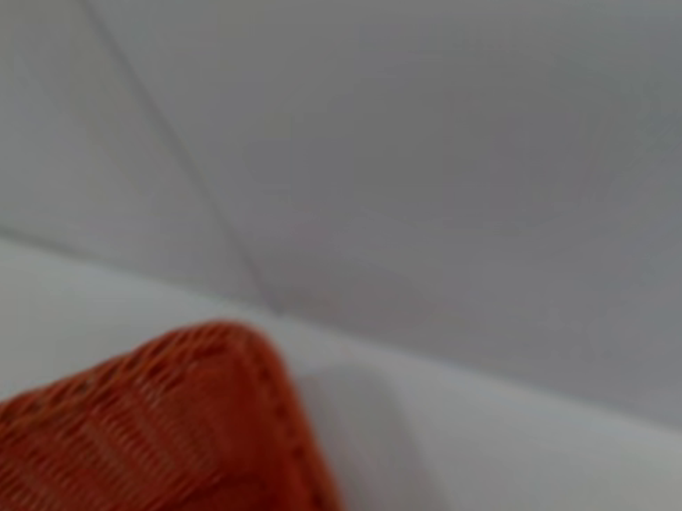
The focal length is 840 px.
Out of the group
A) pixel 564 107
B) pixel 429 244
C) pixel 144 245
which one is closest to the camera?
pixel 564 107

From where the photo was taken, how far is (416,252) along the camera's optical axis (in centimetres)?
39.6

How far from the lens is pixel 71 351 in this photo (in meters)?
0.581

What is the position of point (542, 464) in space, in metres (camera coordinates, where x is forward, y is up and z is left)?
(0.425, -0.106, -0.102)

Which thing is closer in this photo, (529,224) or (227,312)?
(529,224)

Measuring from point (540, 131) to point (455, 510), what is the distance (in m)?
0.219

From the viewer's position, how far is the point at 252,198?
0.428m

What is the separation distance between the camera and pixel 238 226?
46.4cm

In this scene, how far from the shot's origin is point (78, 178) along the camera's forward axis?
515mm

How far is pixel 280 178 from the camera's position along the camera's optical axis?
0.399 metres

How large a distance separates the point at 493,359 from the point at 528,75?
8.41 inches

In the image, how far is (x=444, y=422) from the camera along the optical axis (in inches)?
18.10

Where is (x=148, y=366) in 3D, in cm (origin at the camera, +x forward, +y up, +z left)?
(40.7, -5.4, 9.2)

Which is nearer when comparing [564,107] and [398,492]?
[564,107]

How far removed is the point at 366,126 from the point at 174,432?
0.656ft

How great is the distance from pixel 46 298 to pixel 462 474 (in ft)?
1.136

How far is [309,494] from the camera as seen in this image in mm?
343

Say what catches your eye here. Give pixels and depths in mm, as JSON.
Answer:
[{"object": "orange basket", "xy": [119, 493], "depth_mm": 446}]
